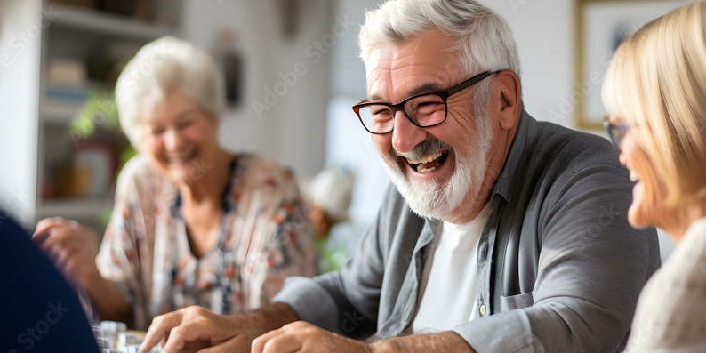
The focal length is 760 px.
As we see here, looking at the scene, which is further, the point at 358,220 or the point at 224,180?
the point at 358,220

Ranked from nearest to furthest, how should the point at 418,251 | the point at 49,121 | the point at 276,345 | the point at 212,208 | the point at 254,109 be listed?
the point at 276,345, the point at 418,251, the point at 212,208, the point at 49,121, the point at 254,109

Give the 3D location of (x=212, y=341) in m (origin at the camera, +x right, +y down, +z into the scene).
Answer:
(-0.28, 0.33, 1.51)

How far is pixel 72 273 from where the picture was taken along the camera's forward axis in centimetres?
220

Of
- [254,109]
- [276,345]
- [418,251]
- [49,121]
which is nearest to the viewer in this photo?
[276,345]

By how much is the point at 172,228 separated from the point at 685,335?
2.01 metres

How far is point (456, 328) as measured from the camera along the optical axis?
1192 mm

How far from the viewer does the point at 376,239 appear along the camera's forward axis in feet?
6.09

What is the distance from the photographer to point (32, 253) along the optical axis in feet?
2.50

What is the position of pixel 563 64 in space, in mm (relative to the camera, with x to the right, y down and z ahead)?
(1059, -564, 3812)

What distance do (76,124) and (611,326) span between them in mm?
3213

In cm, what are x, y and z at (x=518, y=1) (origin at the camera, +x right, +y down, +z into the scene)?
(85, -90, 387)

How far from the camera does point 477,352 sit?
3.77 feet

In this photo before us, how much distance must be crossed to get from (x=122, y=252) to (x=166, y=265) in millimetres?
171

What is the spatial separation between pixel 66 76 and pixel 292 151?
1835mm

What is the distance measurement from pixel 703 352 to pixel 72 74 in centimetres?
369

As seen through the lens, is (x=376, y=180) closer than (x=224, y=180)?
No

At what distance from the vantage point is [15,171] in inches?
146

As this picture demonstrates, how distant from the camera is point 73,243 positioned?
7.04 ft

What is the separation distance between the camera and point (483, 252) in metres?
1.55

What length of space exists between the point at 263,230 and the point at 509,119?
1042mm

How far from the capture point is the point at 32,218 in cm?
370

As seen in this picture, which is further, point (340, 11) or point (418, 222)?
point (340, 11)
